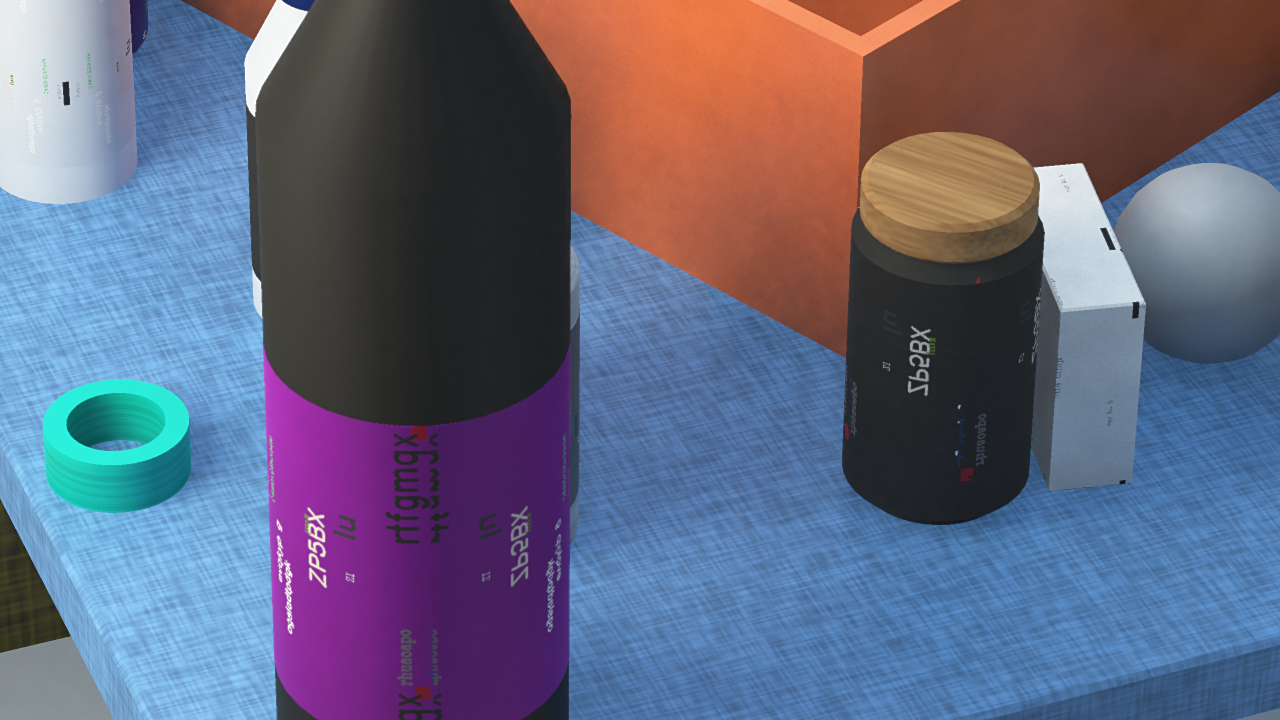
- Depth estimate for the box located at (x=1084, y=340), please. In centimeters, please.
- That's 172 centimeters.
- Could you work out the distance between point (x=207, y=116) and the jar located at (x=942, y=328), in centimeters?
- I get 36 centimeters.
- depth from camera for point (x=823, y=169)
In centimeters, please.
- Estimated at 178 centimeters.
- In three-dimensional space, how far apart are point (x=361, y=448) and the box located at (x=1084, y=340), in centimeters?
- Somewhere around 30 centimeters.
